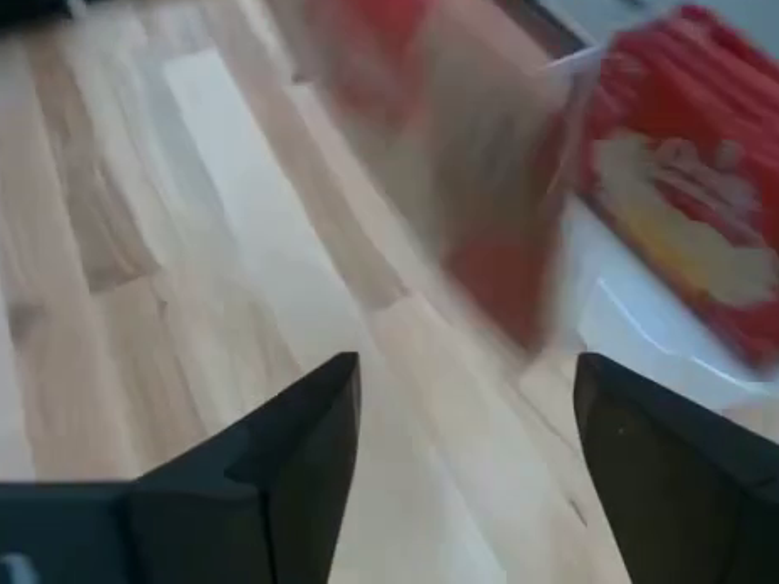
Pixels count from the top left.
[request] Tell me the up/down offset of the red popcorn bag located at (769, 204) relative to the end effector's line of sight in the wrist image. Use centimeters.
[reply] up 0.3
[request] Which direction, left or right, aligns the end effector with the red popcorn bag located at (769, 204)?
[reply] right
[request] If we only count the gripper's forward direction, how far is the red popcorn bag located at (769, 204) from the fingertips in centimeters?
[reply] 14.4
